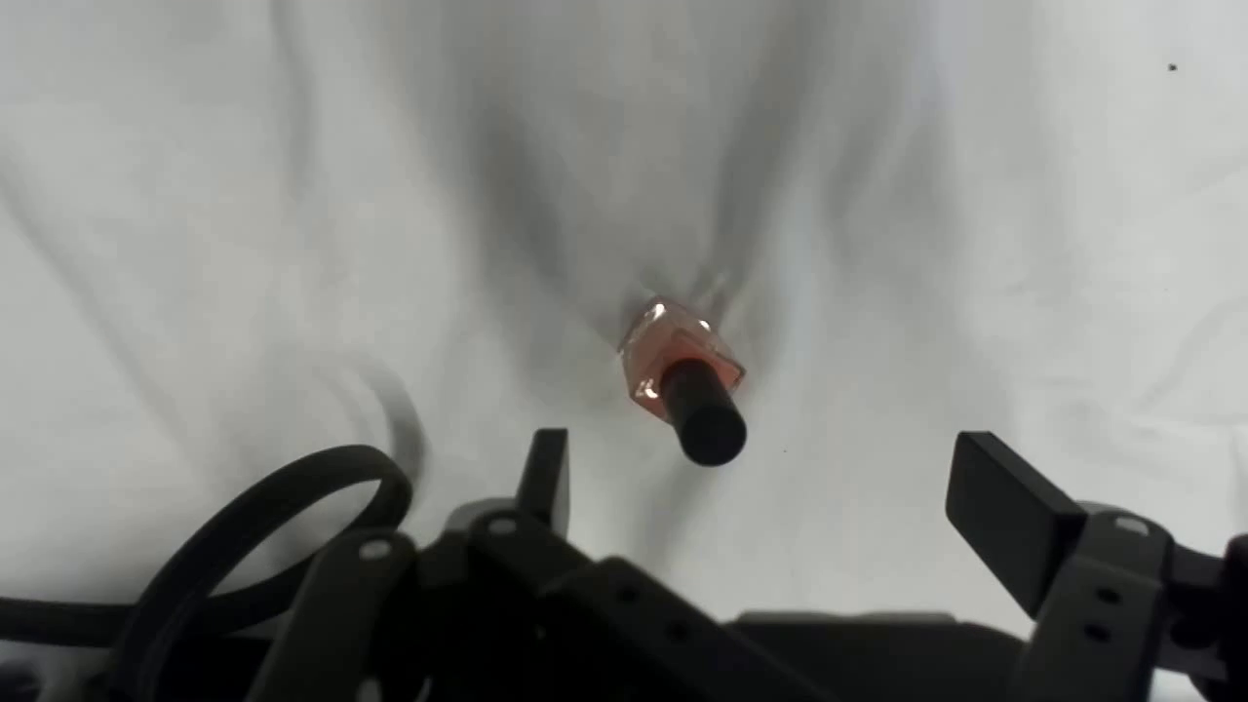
### Could you tell me the width of the black cap at column 704, row 415? A rough figure will do.
16 millimetres

### Give me the range from the camera to the black cap at column 704, row 415.
(A) 342 millimetres
(B) 180 millimetres
(C) 650 millimetres
(B)

